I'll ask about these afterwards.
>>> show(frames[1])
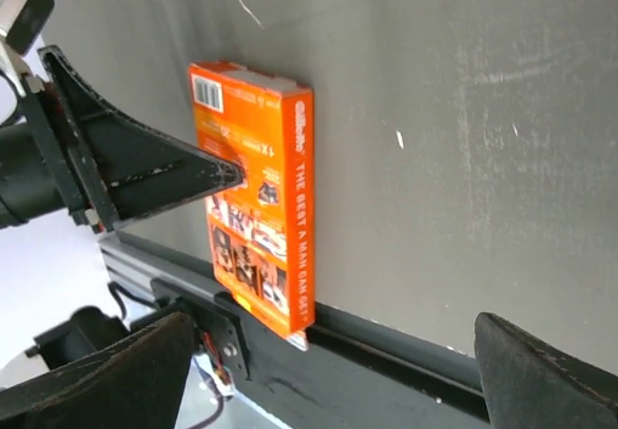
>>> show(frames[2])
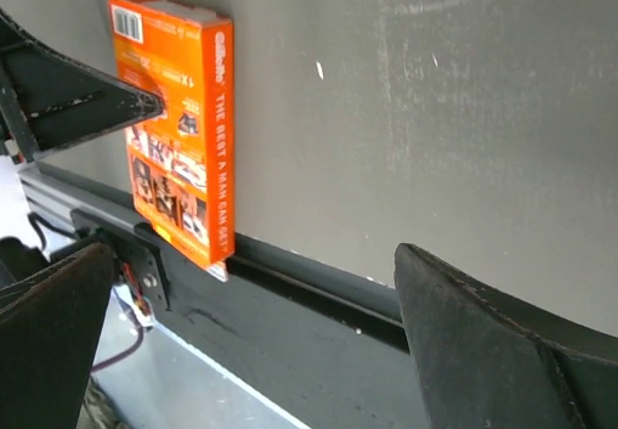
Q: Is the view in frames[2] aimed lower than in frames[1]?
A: yes
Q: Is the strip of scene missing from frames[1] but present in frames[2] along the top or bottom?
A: bottom
